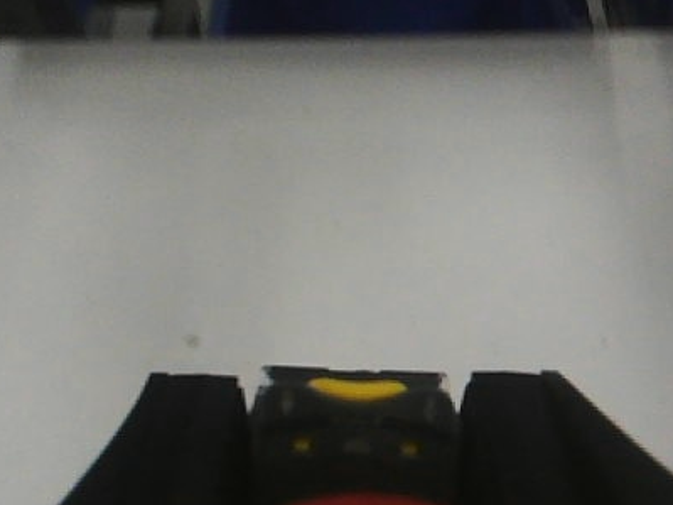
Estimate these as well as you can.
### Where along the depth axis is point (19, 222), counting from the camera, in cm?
36.5cm.

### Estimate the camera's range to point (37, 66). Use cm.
41.3cm.

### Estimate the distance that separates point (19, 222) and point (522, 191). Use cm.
21.7cm.

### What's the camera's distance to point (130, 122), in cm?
39.0cm.

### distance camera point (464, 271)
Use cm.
33.8cm.

